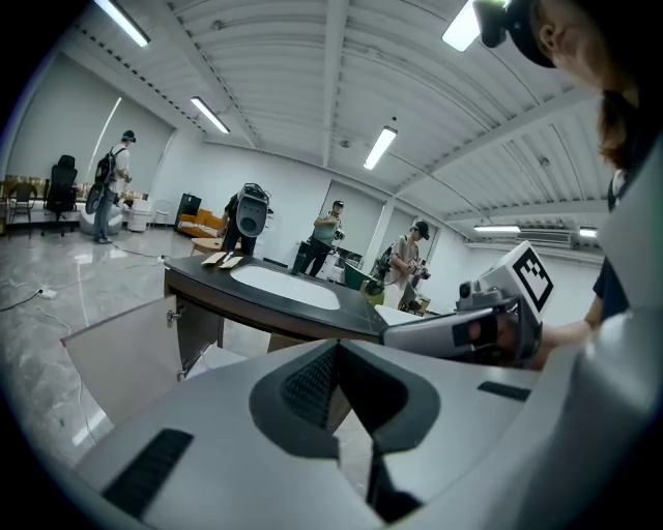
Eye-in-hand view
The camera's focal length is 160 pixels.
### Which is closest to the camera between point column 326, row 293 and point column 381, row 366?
Point column 381, row 366

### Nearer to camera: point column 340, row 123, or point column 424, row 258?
Point column 340, row 123

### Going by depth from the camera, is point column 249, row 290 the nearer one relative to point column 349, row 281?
Yes

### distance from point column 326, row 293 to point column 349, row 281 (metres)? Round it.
2.8 m

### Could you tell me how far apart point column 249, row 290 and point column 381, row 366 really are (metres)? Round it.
0.5 m

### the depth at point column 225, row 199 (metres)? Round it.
3.4 m

